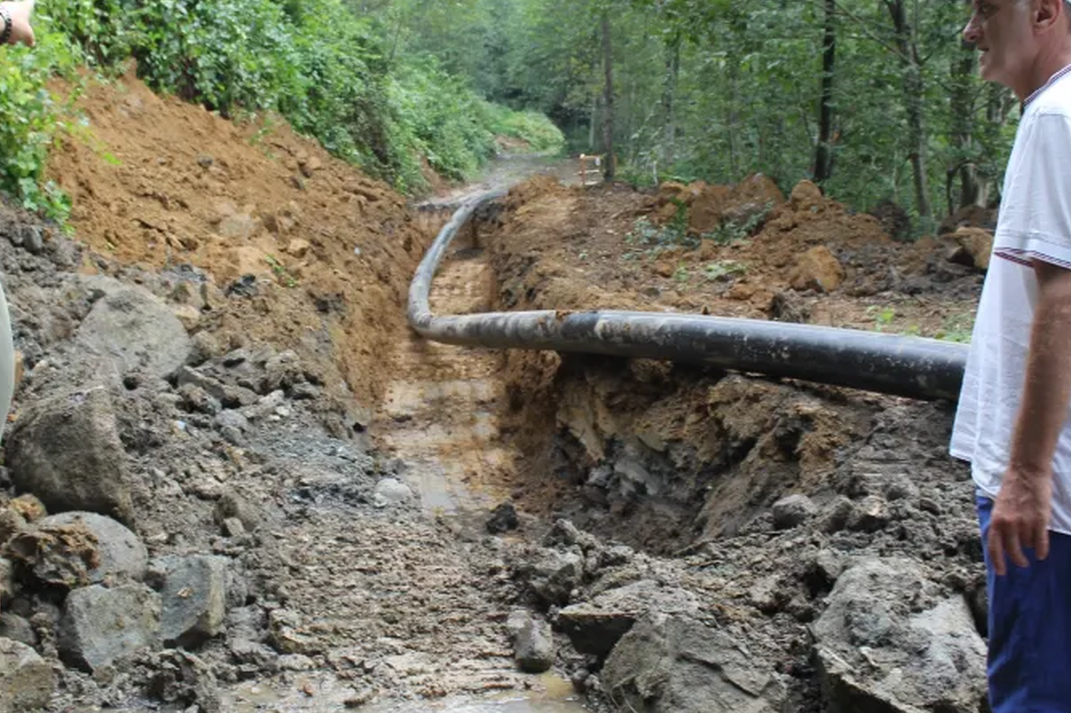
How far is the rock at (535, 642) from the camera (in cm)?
400.2
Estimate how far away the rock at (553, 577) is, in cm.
454.1
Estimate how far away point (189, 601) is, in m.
4.031
